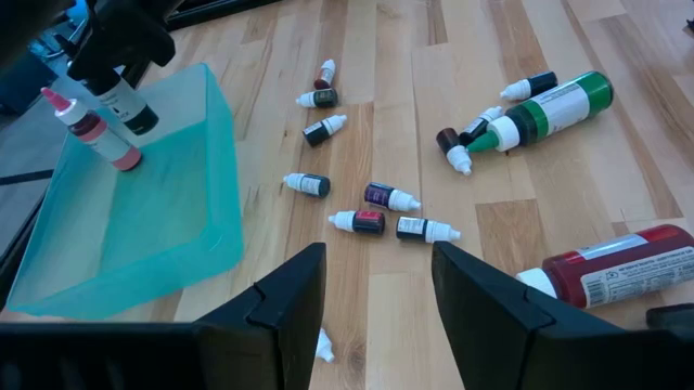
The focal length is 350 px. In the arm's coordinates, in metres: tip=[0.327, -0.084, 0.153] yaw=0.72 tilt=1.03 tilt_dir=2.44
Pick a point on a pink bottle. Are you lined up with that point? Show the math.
Pink bottle: at (88, 126)
Spot straight below the gripper: (423, 371)
Gap right in the image: about -0.330 m
Gap up in the image: about 0.250 m
Image right, in the arm's axes = (cos(yaw), sin(yaw)) = (cos(0.72), sin(0.72)) = (0.752, 0.659)
Image up, in the arm's axes = (-sin(yaw), cos(yaw)) = (-0.659, 0.752)
Move = gap right * image right + gap up * image up = -0.330 * (0.752, 0.659) + 0.250 * (-0.659, 0.752) = (-0.413, -0.029) m
Goal = tip + move = (0.327, -0.084) + (-0.413, -0.029) = (-0.086, -0.113) m
Length of the move = sqrt((-0.413)^2 + (-0.029)^2) = 0.414 m
Lined up (within 0.02 m)? 0.414 >= 0.02, so no
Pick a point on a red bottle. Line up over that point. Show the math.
Red bottle: at (605, 272)
Spot straight below the gripper: (423, 371)
Gap right in the image: about 0.114 m
Gap up in the image: about 0.039 m
Image right, in the arm's axes = (cos(yaw), sin(yaw)) = (cos(0.72), sin(0.72)) = (0.752, 0.659)
Image up, in the arm's axes = (-sin(yaw), cos(yaw)) = (-0.659, 0.752)
Move = gap right * image right + gap up * image up = 0.114 * (0.752, 0.659) + 0.039 * (-0.659, 0.752) = (0.060, 0.104) m
Goal = tip + move = (0.327, -0.084) + (0.060, 0.104) = (0.387, 0.020) m
Length of the move = sqrt(0.060^2 + 0.104^2) = 0.120 m
Lined up before moving (within 0.02 m)? 0.120 >= 0.02, so no
